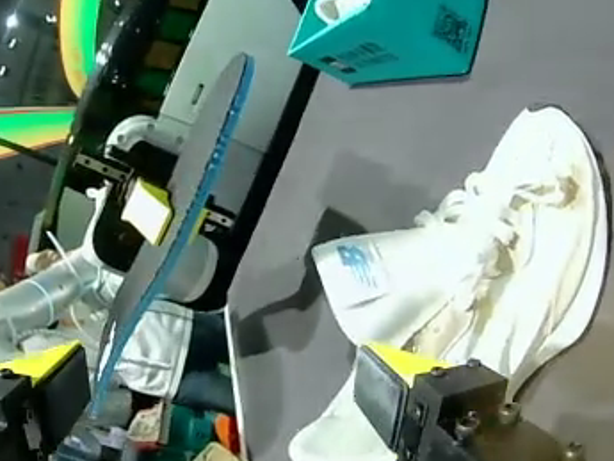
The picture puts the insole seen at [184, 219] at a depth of 7 in.
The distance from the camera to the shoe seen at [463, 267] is 7 in.
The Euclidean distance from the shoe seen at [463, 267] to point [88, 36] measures 242 in.
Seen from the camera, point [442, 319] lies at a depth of 7 in.
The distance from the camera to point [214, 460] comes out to 62 in.
